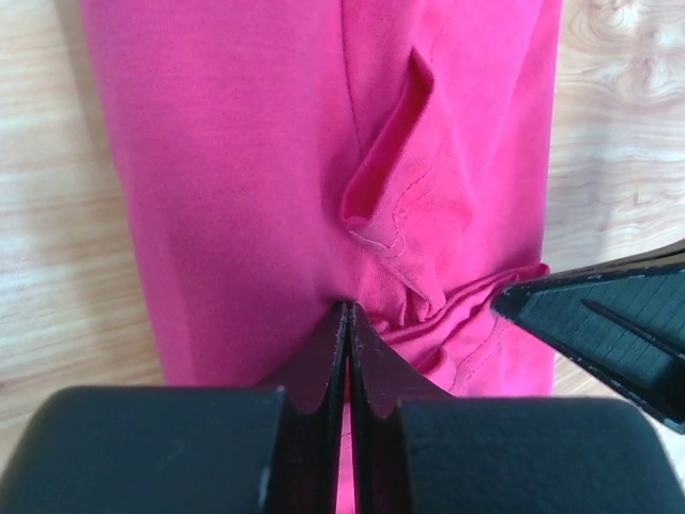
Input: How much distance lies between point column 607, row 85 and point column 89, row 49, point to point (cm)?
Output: 23.4
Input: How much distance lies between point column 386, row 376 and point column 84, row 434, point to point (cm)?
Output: 6.1
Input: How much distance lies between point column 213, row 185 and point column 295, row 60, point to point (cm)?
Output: 4.3
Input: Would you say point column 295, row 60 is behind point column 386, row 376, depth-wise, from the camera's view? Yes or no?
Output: Yes.
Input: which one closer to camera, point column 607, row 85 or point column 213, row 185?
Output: point column 213, row 185
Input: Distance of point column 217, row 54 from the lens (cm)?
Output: 10.5
